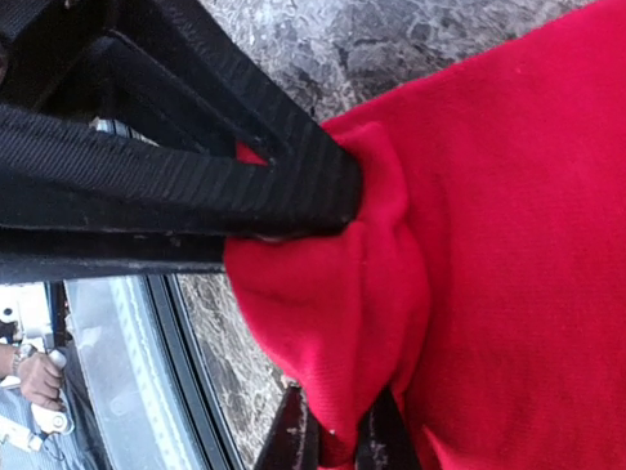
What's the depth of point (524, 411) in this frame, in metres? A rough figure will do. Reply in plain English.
Point (524, 411) has a depth from the camera of 0.06 metres.

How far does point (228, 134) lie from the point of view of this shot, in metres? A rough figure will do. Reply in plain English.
In this image, the depth of point (228, 134) is roughly 0.08 metres.

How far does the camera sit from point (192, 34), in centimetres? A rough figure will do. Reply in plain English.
The z-distance from the camera to point (192, 34) is 7 centimetres.

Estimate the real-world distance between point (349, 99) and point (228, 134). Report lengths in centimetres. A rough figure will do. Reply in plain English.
The estimated distance from point (228, 134) to point (349, 99) is 3 centimetres.

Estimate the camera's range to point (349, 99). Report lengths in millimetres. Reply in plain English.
Point (349, 99) appears at a camera distance of 92 millimetres.

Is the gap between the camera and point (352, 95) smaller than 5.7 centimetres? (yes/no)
No.

